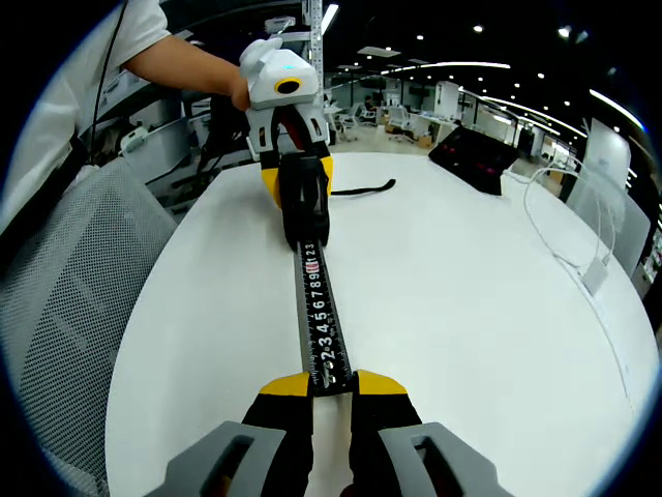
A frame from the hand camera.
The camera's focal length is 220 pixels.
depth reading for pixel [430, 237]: 25 cm
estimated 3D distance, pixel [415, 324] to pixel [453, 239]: 14 cm
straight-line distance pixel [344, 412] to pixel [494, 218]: 36 cm
